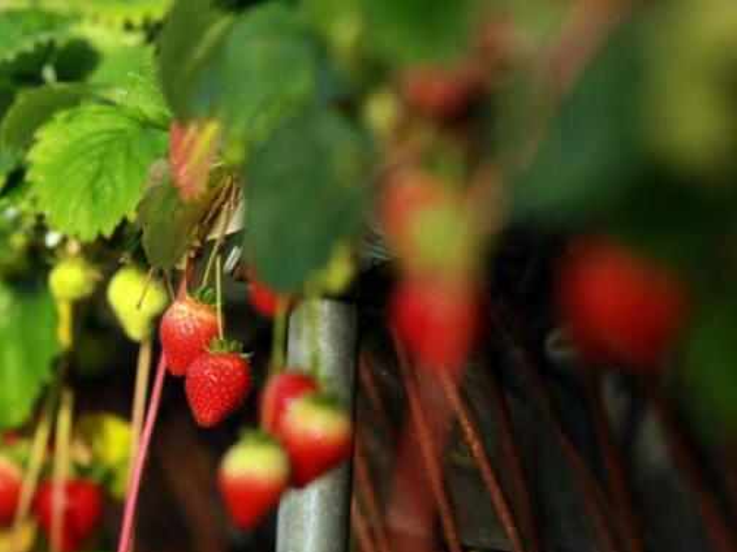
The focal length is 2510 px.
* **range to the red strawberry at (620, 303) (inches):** 29
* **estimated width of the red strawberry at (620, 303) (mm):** 33
